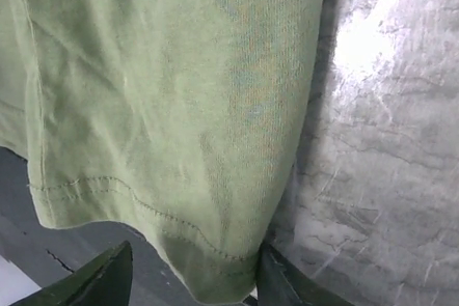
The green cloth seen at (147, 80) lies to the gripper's left.
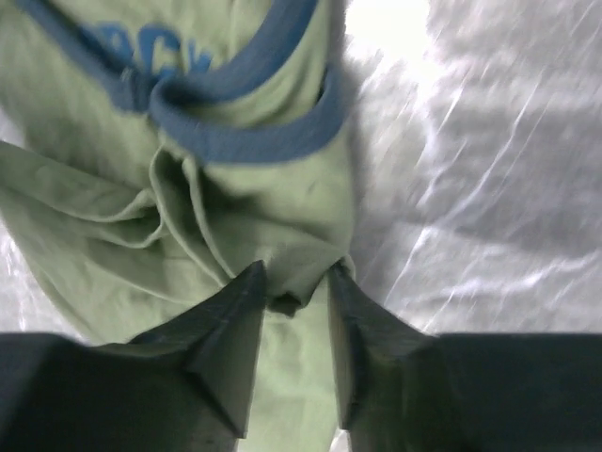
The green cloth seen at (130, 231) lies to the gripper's left.
